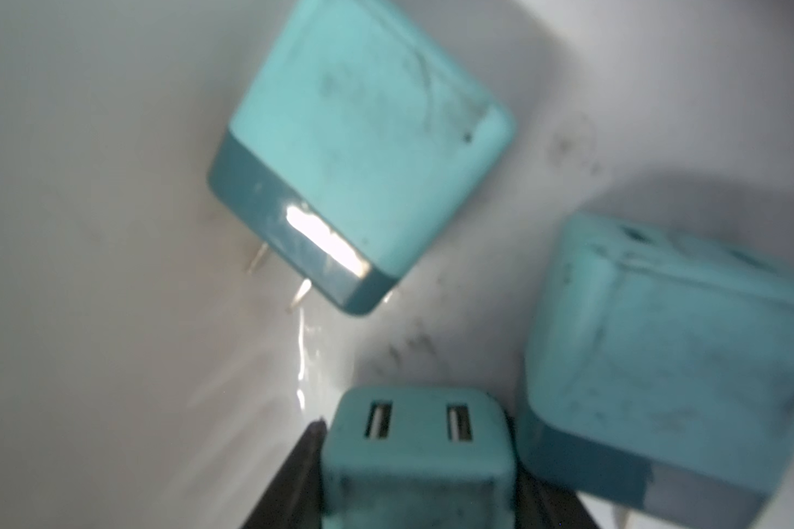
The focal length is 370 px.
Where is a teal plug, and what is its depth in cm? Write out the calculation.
Position in the image: (444, 518)
Edges: (321, 473), (515, 473)
Apparent span = 515 - 321 = 194 px
Physical span ≈ 3.6 cm
Depth = focal length · physical span / apparent span = 370 · 3.6 / 194 = 6.9 cm
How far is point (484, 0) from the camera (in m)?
0.067
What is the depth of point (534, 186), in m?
0.079
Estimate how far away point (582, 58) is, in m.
0.068
